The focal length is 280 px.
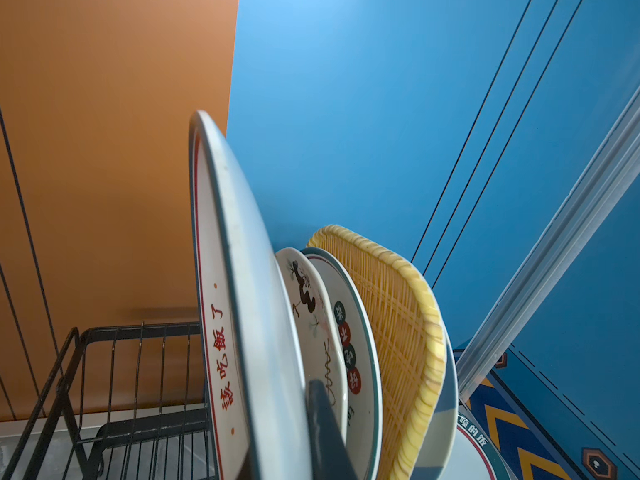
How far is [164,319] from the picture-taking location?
15.54 inches

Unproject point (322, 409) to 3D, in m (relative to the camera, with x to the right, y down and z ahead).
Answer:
(0.000, 0.045, 0.080)

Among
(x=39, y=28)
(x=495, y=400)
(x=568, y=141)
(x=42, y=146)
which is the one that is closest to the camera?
(x=39, y=28)

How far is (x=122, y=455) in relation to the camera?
386 millimetres

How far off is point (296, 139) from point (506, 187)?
0.358m

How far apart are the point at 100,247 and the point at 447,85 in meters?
0.464

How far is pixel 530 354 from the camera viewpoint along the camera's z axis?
595mm

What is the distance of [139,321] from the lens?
38.3 centimetres

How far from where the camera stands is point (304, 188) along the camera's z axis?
365mm

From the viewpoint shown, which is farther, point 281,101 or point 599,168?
point 599,168

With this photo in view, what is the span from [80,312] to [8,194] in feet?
0.521

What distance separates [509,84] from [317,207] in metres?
0.293

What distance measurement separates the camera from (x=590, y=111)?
45.0cm

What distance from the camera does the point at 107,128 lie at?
26.5cm

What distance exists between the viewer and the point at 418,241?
18.71 inches

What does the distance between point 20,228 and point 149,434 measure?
0.310 metres

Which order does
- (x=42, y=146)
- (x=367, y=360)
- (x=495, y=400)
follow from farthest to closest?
(x=495, y=400)
(x=42, y=146)
(x=367, y=360)

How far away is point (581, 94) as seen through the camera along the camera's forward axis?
42.9cm

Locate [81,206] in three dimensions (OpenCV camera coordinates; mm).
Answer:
(-267, -35, 290)

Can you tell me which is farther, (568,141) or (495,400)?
(495,400)

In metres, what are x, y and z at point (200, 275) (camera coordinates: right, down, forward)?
(-0.075, 0.020, 0.169)

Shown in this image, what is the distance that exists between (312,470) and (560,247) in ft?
2.113

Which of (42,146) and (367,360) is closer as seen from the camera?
(367,360)
